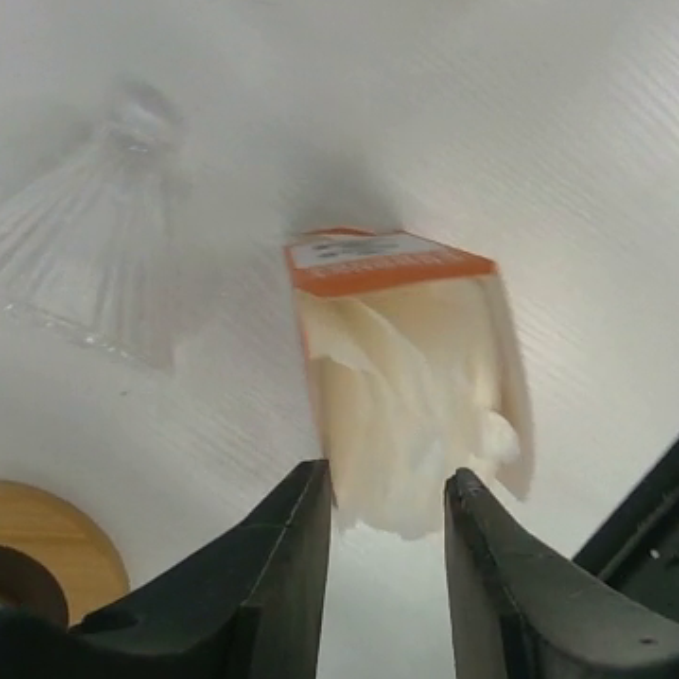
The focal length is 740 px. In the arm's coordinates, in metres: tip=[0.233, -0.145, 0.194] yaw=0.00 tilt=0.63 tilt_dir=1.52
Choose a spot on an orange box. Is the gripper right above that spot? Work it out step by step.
Orange box: pixel (392, 263)
Where the gripper would land: (377, 408)
Offset right in the picture ≈ 0.005 m
Offset up in the picture ≈ 0.040 m
Picture right, in the arm's axes = (cos(yaw), sin(yaw)) = (cos(0.00), sin(0.00)) = (1.000, 0.000)
Picture up, in the arm's axes = (-sin(yaw), cos(yaw)) = (0.000, 1.000)
Move = offset right · picture right + offset up · picture up = 0.005 · (1.000, 0.000) + 0.040 · (0.000, 1.000) = (0.005, 0.040) m
New position = tip + move = (0.233, -0.145) + (0.005, 0.040) = (0.238, -0.105) m
Length of the move = √(0.005² + 0.040²) = 0.040 m
Lined up (within 0.02 m)? 0.040 ≥ 0.02, so no
